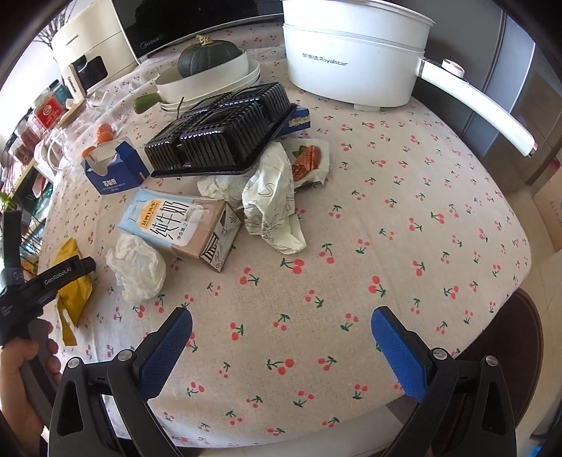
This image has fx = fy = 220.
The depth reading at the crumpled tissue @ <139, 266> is 148 mm.
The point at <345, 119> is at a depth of 243 mm.
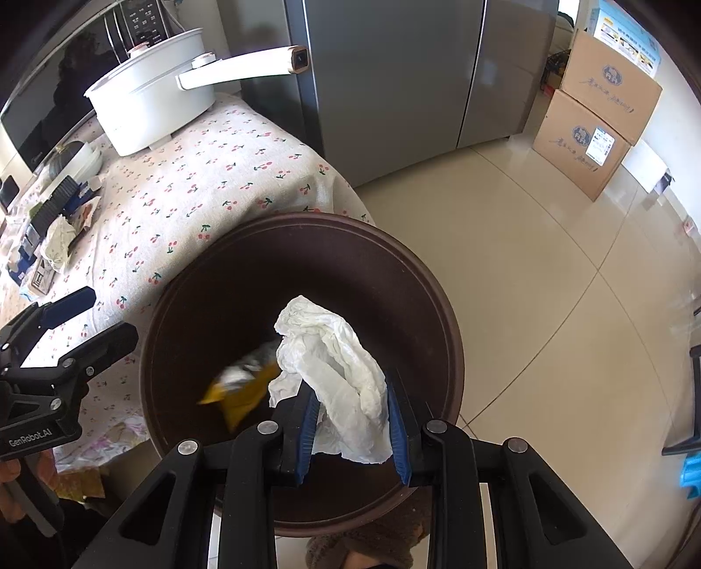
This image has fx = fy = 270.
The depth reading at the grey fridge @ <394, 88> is 375 mm.
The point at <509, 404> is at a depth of 416 mm.
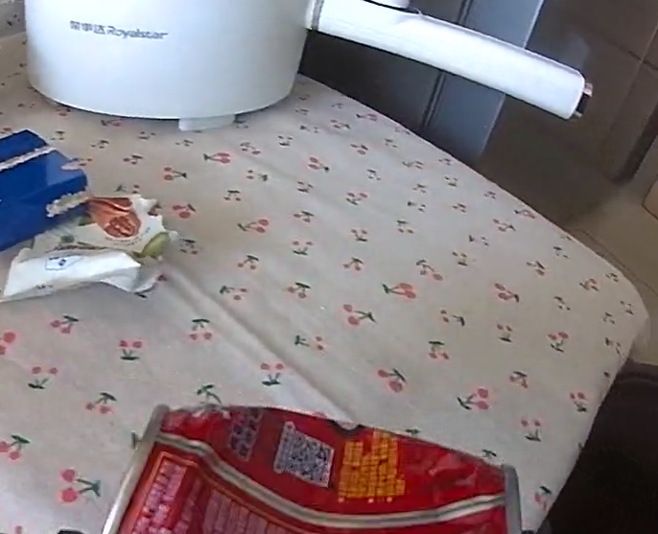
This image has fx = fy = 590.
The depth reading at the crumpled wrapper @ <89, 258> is 234 mm.
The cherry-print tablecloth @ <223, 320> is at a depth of 262 mm.
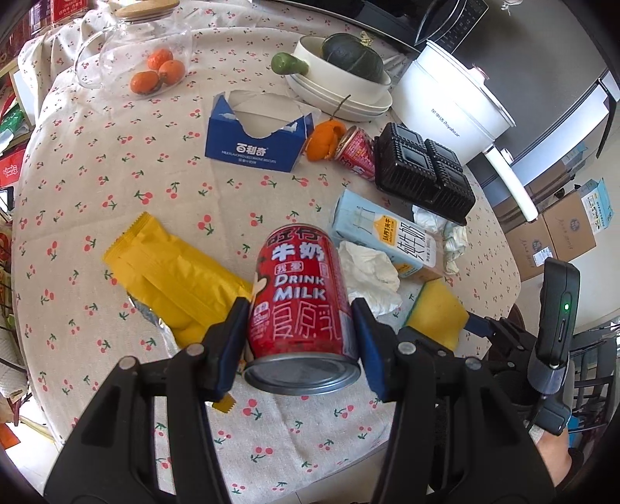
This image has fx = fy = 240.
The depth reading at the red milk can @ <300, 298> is 88 mm.
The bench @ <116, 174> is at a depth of 171 mm.
